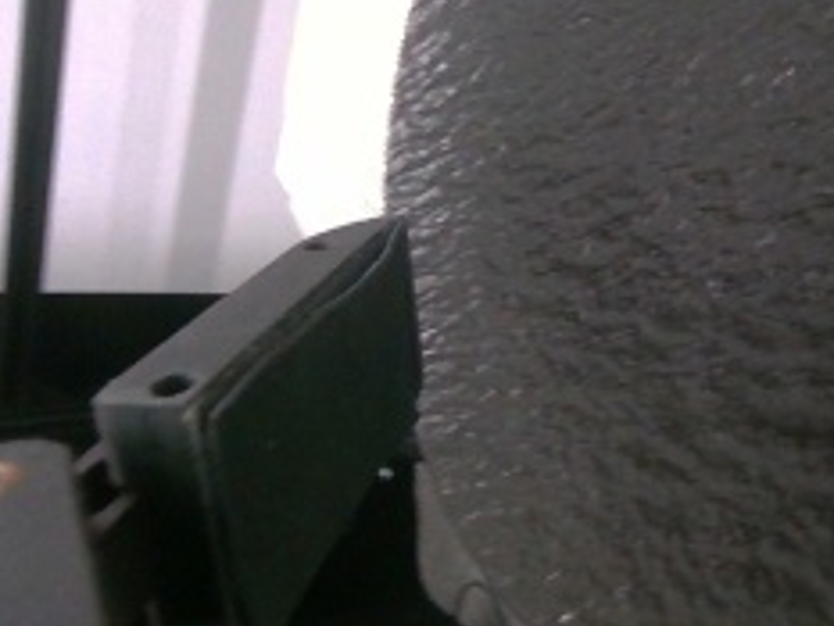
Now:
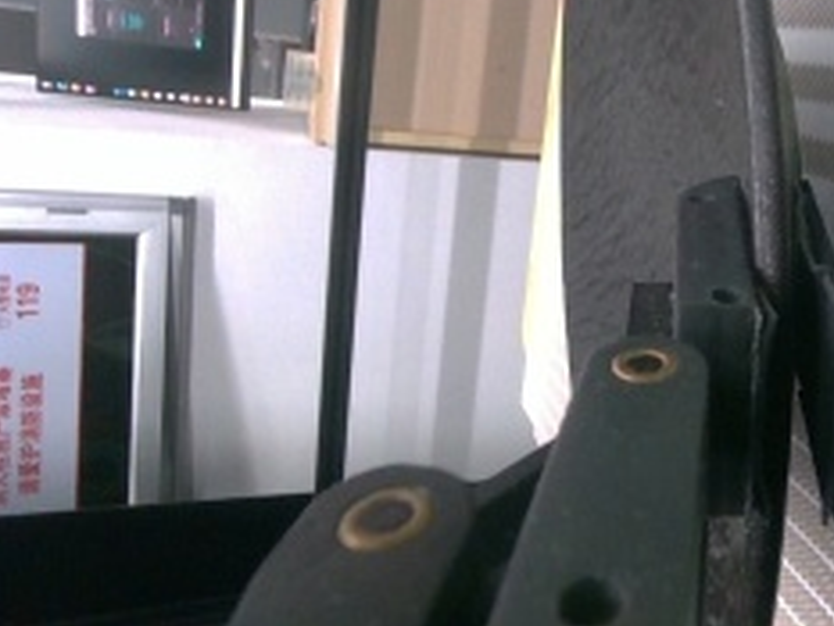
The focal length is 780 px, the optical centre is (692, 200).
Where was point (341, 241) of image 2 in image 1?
out of view
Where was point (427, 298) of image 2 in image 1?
[168, 81]
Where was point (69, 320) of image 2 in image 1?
out of view
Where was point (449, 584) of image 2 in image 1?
on the gripper
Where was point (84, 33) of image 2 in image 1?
out of view
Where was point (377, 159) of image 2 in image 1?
out of view
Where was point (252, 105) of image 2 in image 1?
out of view
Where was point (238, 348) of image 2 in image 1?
out of view
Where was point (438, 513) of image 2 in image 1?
on the gripper
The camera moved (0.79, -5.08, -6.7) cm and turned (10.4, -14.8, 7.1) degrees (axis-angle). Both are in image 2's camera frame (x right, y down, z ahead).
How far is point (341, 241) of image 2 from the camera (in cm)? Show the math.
In image 1: out of view, so can't triangulate
Estimated depth ≈ 110.6 cm
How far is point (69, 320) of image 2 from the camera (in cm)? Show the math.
In image 1: out of view, so can't triangulate
Estimated depth ≈ 117.4 cm
